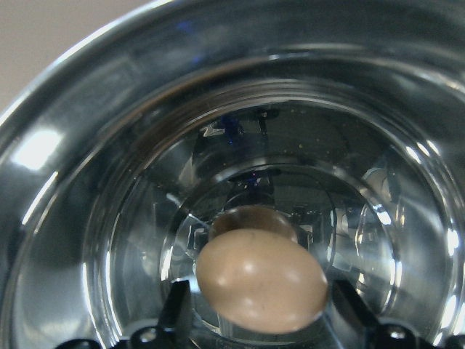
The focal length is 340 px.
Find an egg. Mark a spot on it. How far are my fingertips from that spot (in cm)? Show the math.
Where the fingertips would meet: at (260, 296), depth ≈ 16.0 cm
Egg: at (261, 280), depth ≈ 13.3 cm
Forward = object depth - fingertip depth = 13.3 - 16.0 = -2.7 cm
Right of the fingertips ≈ -0.1 cm
Down from the fingertips ≈ -1.6 cm
Straight-line distance = √(forward² + right² + down²) = √((-2.7)² + (-0.1)² + (-1.6)²) = 3.1 cm
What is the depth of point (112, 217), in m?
0.156
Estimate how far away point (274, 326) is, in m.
0.133
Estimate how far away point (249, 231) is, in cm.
14.9
